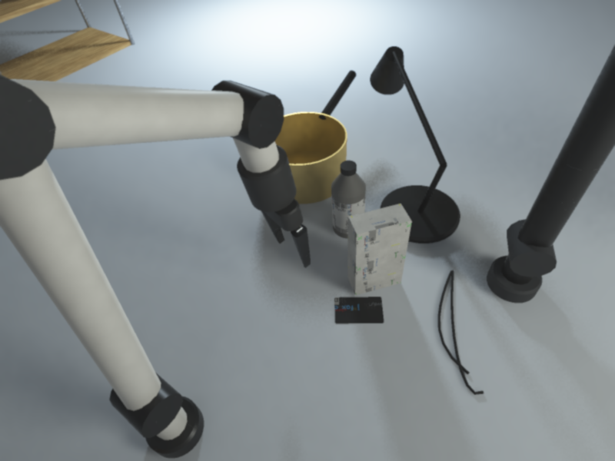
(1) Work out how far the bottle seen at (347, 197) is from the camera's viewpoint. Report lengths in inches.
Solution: The depth is 29.2 inches.
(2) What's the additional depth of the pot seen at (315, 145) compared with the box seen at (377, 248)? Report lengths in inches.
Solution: The pot seen at (315, 145) is farther by 14.4 inches.
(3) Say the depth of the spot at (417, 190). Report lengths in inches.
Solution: About 34.7 inches.
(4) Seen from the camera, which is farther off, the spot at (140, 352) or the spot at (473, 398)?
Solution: I'd go with the spot at (473, 398).
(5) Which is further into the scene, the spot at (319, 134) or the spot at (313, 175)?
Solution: the spot at (319, 134)
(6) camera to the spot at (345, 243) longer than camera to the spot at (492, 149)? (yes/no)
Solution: no
